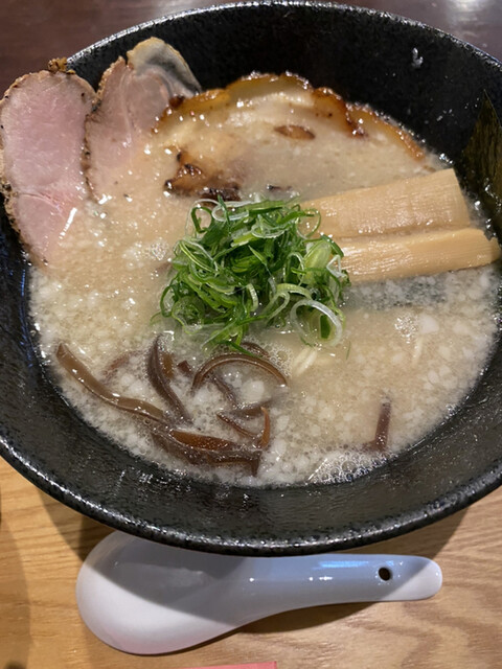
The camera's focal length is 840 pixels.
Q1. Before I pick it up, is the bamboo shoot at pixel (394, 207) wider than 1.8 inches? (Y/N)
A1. N

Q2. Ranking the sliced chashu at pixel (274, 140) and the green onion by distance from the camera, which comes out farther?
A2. The sliced chashu is the more distant one.

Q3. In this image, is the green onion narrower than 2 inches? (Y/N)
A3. N

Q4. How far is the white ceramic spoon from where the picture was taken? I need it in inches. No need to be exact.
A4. The camera is 11 inches from the white ceramic spoon.

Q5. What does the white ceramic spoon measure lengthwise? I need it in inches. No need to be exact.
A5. It's 5 inches long.

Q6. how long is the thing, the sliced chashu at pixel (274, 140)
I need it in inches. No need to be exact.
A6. 5 inches.

